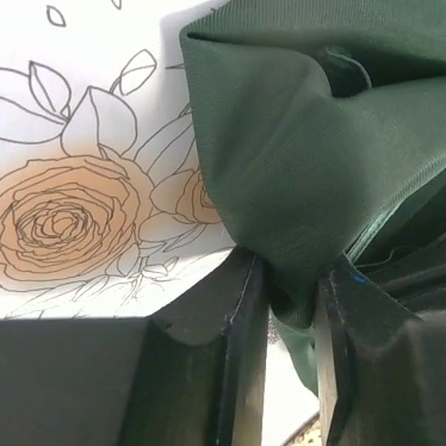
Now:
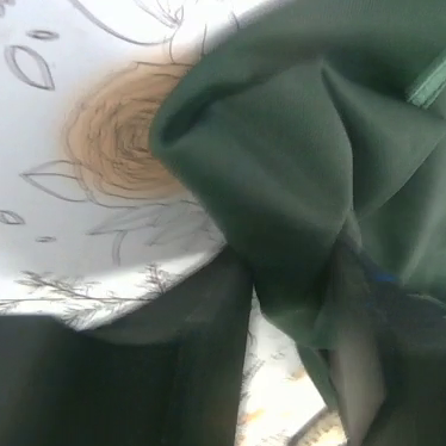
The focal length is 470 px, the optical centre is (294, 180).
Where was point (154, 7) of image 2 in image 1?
[37, 109]
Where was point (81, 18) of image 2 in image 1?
out of view
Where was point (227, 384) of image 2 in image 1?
on the gripper
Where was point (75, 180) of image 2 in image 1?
out of view
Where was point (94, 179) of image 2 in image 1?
out of view
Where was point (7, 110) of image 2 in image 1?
out of view
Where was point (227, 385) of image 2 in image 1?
on the gripper
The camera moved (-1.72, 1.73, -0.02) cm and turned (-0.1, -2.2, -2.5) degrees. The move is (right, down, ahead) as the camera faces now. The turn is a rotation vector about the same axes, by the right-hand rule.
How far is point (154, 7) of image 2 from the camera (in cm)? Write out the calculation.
In image 1: (37, 109)
Lens distortion: small
Without the rotation = (37, 109) rotated by (0.1, 2.2, 2.5) degrees = (63, 99)
Parallax in y = 99 - 7 = 92 px
Pixels from centre = 99 - 180 = -81 px
Depth = (focal length * move down - pixels from centre * move ahead) / parallax = (470 * 1.73 - (-81) * (-0.02)) / 92 = (813.1 - 1.62) / 92 = 811.48 / 92 = 8.8 cm
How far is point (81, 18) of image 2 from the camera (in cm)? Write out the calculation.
In image 1: out of view, so can't triangulate
Depth ~ 8.3 cm
